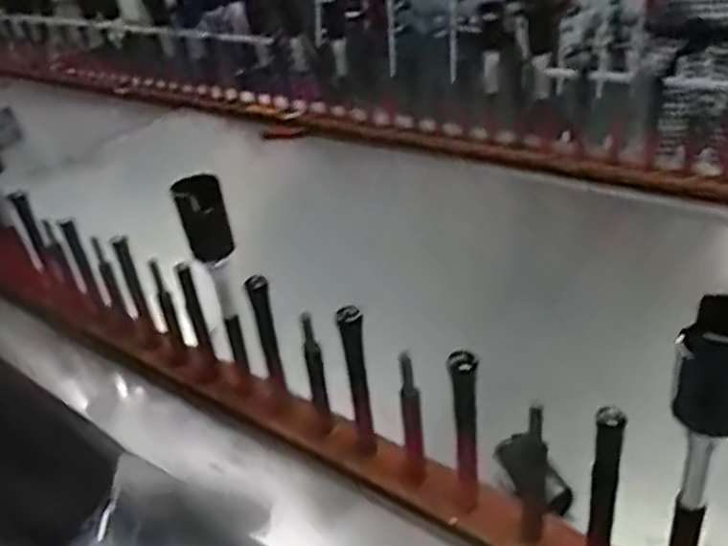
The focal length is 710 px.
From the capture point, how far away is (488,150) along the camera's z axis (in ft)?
3.957

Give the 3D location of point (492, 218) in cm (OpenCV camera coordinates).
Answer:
(22.6, -9.5, 124.5)

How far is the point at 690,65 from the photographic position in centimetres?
135.4

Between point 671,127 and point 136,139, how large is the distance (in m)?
1.045

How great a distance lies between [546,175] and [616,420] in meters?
0.805

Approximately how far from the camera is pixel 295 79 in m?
1.403

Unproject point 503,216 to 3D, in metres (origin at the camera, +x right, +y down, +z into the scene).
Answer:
(0.243, -0.099, 1.238)

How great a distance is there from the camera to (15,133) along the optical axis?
5.774 ft

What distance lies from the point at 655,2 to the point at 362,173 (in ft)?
2.275

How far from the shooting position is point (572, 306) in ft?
4.126

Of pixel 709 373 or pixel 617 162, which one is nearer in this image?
pixel 709 373

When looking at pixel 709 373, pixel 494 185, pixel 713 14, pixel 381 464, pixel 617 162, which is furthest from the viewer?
pixel 713 14

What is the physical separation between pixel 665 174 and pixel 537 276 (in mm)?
301

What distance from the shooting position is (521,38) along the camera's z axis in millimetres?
1109

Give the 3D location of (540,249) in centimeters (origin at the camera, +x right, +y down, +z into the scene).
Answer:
(31.0, -4.1, 124.5)

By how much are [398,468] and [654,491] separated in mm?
649

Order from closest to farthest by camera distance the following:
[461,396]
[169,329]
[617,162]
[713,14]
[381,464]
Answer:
[461,396]
[381,464]
[169,329]
[617,162]
[713,14]

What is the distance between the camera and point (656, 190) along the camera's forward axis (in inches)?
41.48

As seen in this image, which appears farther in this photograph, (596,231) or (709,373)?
(596,231)

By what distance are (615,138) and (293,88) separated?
2.180 feet

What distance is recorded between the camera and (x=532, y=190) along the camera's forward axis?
1206mm

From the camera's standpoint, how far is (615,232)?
1136 mm

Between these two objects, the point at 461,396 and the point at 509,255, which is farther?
the point at 509,255
